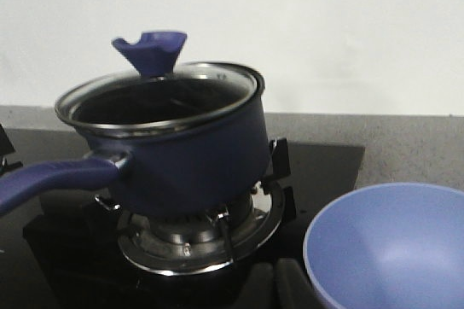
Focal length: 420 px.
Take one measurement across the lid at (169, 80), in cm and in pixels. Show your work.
Physical span ~ 17.3 cm
Edges: (60, 96), (250, 69)
Span in pixels = sqrt((250 - 60)**2 + (96 - 69)**2) = 192 px
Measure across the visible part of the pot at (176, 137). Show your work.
Physical span ~ 14.1 cm
Edges: (134, 44), (134, 212)
Span in pixels = 212 - 44 = 168 px
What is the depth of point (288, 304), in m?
0.089
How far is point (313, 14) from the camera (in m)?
0.571
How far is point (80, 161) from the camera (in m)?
0.303
